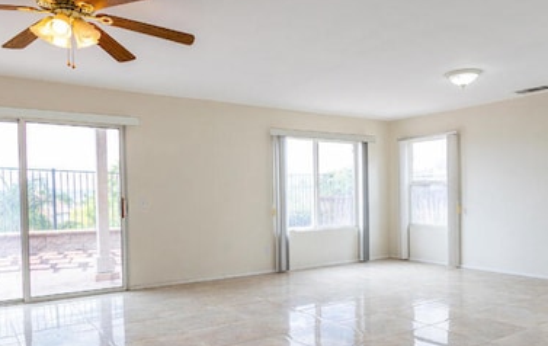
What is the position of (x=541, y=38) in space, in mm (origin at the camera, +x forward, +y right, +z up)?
(4061, 2336, 1164)

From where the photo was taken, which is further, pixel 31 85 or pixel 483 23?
pixel 31 85

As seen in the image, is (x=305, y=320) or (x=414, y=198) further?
(x=414, y=198)

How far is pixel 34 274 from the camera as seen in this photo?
16.8ft

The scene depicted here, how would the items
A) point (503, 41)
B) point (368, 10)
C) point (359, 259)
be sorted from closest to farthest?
1. point (368, 10)
2. point (503, 41)
3. point (359, 259)

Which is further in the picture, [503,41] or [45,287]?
[45,287]

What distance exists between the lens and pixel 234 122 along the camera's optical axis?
21.8 ft

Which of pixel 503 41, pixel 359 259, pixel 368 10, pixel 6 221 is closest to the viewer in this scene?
pixel 368 10

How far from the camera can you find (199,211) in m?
6.27

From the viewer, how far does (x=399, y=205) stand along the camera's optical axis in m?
8.19

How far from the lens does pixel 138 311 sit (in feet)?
15.2

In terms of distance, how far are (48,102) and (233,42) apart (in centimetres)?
257

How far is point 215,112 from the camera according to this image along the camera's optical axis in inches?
255

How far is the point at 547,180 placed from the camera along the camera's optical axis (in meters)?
6.08

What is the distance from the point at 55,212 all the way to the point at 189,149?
6.15 feet

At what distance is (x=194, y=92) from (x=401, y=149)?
4.05 m

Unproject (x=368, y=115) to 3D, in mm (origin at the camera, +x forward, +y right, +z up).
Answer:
(7807, 1610, 962)

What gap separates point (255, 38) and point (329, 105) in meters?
3.09

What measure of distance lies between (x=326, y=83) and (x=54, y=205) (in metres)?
3.56

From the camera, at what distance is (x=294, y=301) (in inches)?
198

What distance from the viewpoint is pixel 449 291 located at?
214 inches

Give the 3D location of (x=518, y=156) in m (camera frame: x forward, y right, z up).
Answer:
(6.41, 3.43, 0.22)

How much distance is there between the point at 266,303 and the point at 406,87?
3.20 m
